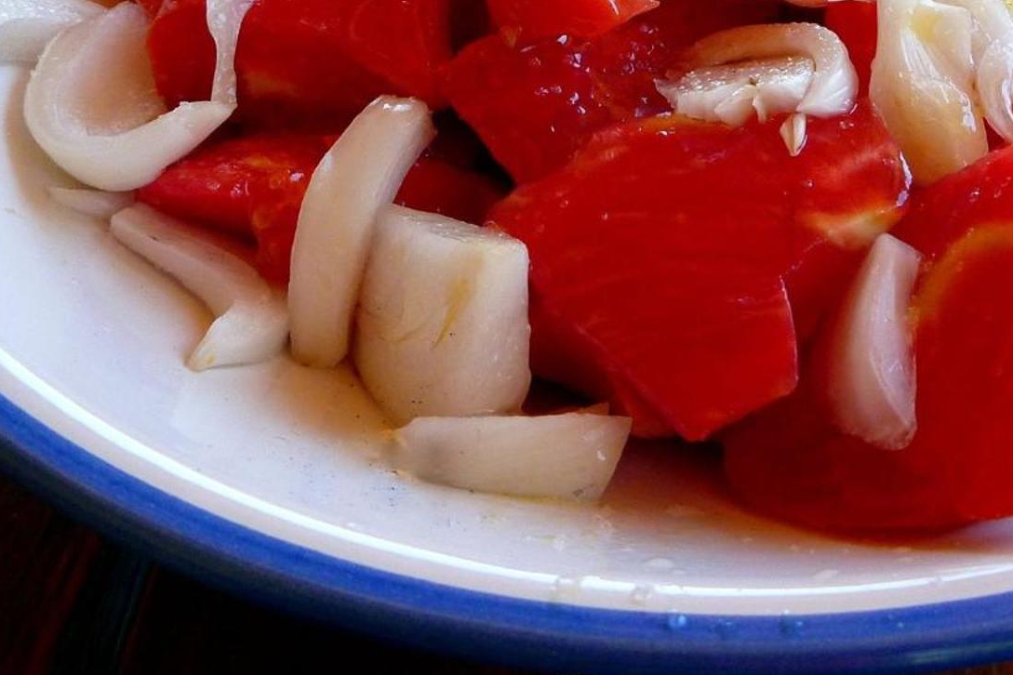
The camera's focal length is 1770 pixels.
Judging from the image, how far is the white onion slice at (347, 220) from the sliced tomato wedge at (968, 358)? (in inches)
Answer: 3.2 inches
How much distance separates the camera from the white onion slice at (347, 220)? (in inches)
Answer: 9.0 inches
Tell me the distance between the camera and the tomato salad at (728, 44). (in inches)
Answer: 9.7 inches
